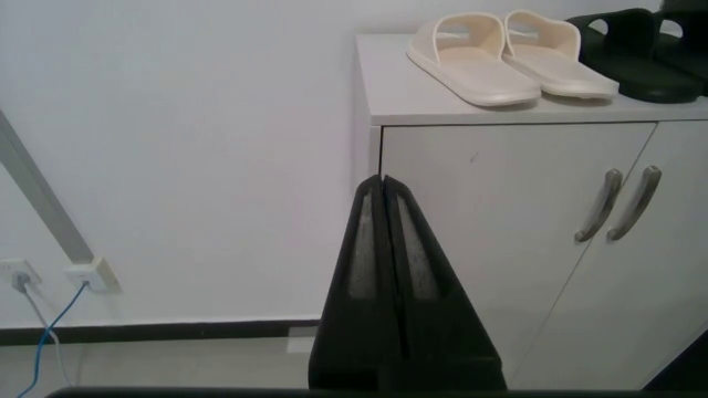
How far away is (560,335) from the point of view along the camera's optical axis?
0.456 m

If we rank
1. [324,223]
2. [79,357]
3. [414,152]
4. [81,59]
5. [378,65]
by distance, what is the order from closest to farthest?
[414,152] < [378,65] < [81,59] < [324,223] < [79,357]

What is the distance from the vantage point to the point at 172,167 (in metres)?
0.546

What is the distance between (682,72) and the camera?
0.299 meters

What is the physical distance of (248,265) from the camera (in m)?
0.681

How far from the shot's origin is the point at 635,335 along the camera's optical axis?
468 millimetres

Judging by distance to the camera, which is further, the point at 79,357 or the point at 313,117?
the point at 79,357

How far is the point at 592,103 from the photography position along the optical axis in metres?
0.277

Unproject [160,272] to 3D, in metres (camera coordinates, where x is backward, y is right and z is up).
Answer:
(-0.679, -0.358, -0.126)

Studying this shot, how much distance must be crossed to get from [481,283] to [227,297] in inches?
21.15

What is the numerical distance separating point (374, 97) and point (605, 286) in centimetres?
33.8

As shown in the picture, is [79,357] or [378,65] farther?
[79,357]

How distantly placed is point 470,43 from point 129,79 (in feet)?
1.373

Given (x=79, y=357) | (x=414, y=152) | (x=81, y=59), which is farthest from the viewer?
(x=79, y=357)

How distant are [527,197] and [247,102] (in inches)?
14.55

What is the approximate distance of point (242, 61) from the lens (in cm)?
46.2

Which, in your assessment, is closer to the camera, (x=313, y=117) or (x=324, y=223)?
(x=313, y=117)

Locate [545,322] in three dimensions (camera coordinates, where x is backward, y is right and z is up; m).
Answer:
(-0.434, 0.232, -0.141)

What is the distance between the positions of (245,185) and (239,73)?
17.4cm

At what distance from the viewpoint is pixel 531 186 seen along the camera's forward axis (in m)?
0.301

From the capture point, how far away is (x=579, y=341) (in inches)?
18.38

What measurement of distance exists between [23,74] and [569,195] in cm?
63.8

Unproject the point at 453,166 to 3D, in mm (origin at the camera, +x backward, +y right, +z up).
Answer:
(-282, 78, 30)
